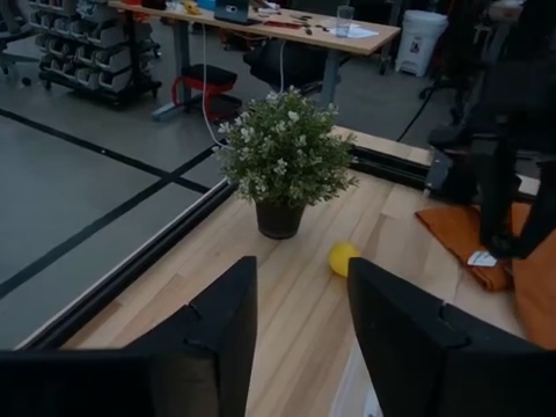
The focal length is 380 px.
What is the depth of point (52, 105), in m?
3.091
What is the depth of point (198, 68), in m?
3.050
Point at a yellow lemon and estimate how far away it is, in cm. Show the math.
Position in the image: (341, 248)
Edge pixels: (333, 270), (350, 244)
Size in the image = √((350 − 333)² + (270 − 244)²) = 31 px
Actual size ≈ 4.5 cm
Distance = focal length × actual size ÷ size in the image = 380 × 4.5 ÷ 31 = 55.2 cm
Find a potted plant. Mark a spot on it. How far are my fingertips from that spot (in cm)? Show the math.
Where the fingertips would meet: pixel (305, 277), depth ≈ 11.0 cm
Potted plant: pixel (284, 158), depth ≈ 47.1 cm
Forward = object depth − fingertip depth = 47.1 − 11.0 = 36.1 cm
Right of the fingertips ≈ 0.7 cm
Down from the fingertips ≈ -8.7 cm
Straight-line distance = √(forward² + right² + down²) = √(36.1² + 0.7² + (-8.7)²) = 37.1 cm
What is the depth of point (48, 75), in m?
3.277
